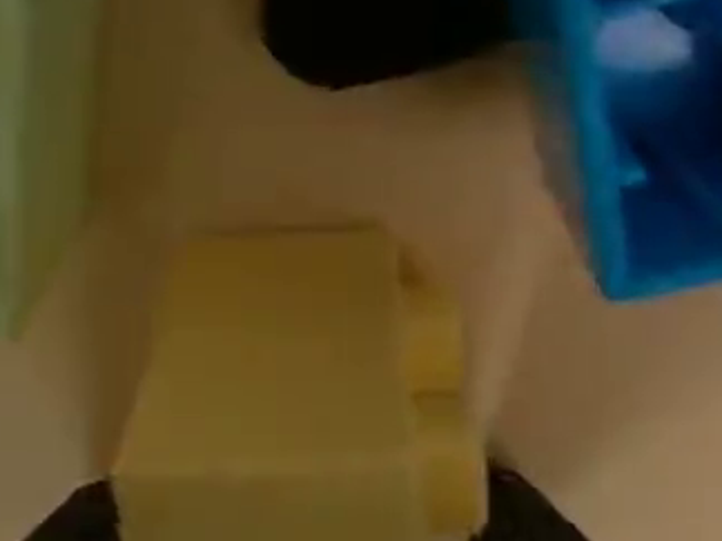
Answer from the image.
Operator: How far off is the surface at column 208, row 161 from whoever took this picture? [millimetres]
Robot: 80 mm
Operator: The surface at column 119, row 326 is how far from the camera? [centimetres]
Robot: 8.9 cm
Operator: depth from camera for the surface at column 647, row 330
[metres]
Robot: 0.091 m
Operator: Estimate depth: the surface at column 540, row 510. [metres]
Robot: 0.084 m
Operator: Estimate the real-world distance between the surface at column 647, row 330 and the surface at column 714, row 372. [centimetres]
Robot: 0.9 cm
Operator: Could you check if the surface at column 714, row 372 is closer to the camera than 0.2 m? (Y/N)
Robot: Y
